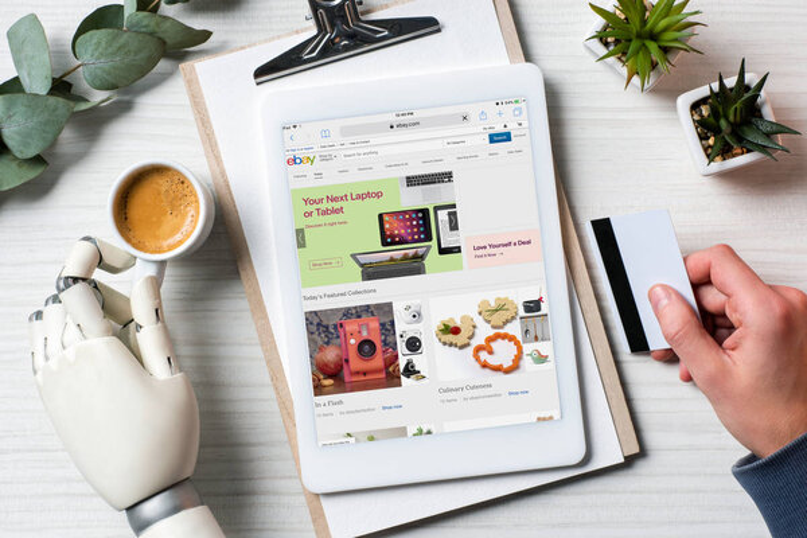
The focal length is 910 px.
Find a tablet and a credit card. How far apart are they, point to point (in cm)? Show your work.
Tablet: at (421, 295), depth ≈ 52.7 cm
Credit card: at (639, 272), depth ≈ 52.7 cm
Offset in the image plane ≈ 12.7 cm
Depth offset = 52.7 − 52.7 = 0.0 cm
Total distance = √(offset in the image plane² + depth offset²) = √(12.7² + 0.0²) = 12.7 cm
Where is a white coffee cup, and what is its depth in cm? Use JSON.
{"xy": [182, 249], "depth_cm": 50.2}
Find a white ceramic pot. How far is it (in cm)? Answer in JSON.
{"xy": [619, 65], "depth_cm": 53.1}
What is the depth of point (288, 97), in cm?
53.1
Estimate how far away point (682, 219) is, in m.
0.545
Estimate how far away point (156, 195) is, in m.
0.508
